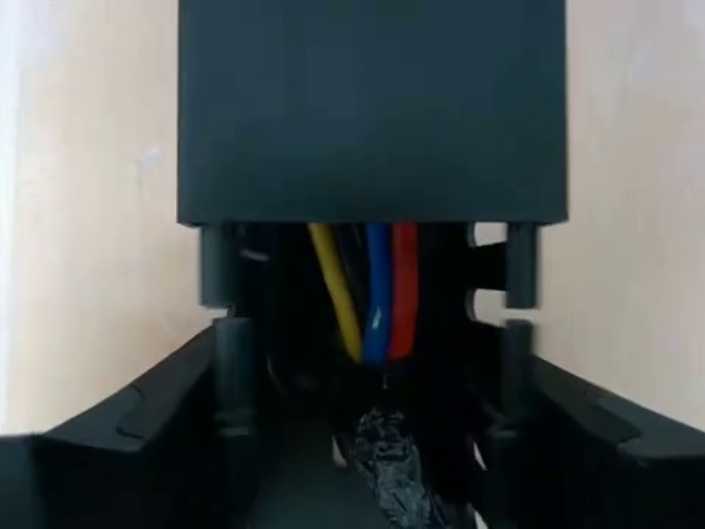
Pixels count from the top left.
Prompt: Let me know the depth of pixel (406, 157). Roughly is fine. Tell me briefly.
Response: The z-distance from the camera to pixel (406, 157) is 67mm.

Prompt: Let me know the depth of pixel (667, 103). Roughly is fine. Tell me briefly.
Response: The z-distance from the camera to pixel (667, 103) is 101mm.

Prompt: Let me know the depth of pixel (16, 301). Roughly is fine. Tell me briefly.
Response: The z-distance from the camera to pixel (16, 301) is 95mm.

Prompt: Let me know the depth of pixel (304, 63). Roughly is fine. Tell me briefly.
Response: The z-distance from the camera to pixel (304, 63) is 66mm.

Prompt: Let me know the depth of pixel (526, 78). Roughly is fine. Tell me briefly.
Response: The z-distance from the camera to pixel (526, 78) is 68mm.

Prompt: Let me know the depth of pixel (661, 274). Roughly is fine. Tell me briefly.
Response: The z-distance from the camera to pixel (661, 274) is 102mm.

Prompt: Can you tell how far pixel (266, 184) is from the camera? Roughly is fine. Tell me briefly.
Response: Pixel (266, 184) appears at a camera distance of 65mm.

Prompt: Pixel (406, 157) to pixel (661, 274), how far? Roughly is fine. Tell me briefly.
Response: The distance from pixel (406, 157) to pixel (661, 274) is 68mm.

